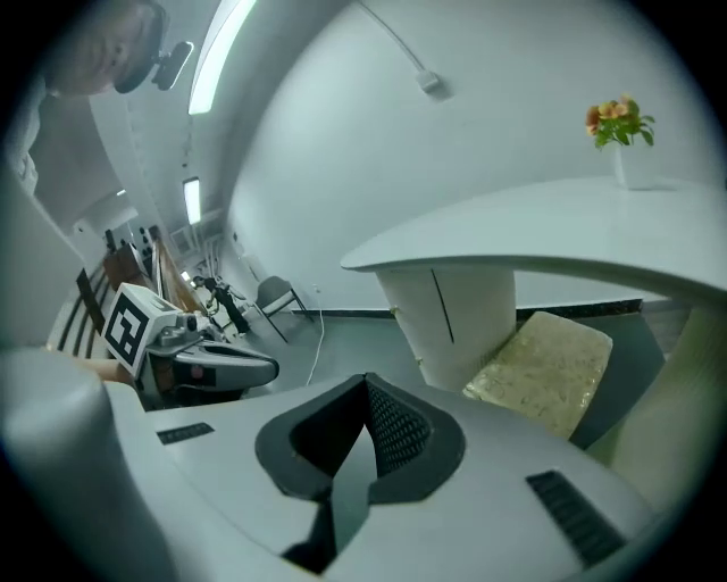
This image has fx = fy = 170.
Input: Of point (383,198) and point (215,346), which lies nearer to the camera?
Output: Point (215,346), it seems.
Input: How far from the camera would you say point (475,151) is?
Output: Roughly 21.4 inches from the viewpoint.
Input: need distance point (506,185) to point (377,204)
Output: approx 26.8 inches
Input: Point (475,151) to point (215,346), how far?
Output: About 39.6 inches.
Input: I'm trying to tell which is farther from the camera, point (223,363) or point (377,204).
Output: Point (377,204) is deeper.
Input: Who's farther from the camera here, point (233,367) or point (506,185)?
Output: point (506,185)
